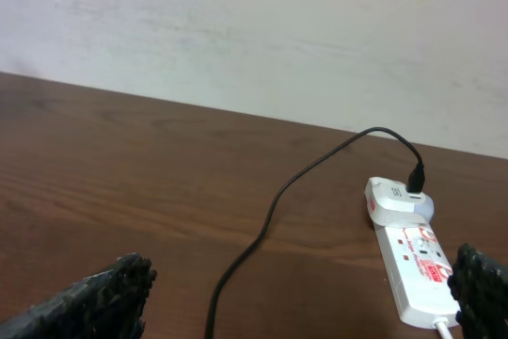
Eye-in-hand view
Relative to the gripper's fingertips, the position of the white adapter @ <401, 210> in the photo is higher.
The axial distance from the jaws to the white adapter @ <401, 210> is 8.5 inches.
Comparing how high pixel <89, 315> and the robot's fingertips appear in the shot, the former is lower.
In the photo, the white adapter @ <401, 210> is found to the right of the gripper.
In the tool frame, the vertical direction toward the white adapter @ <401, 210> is down.
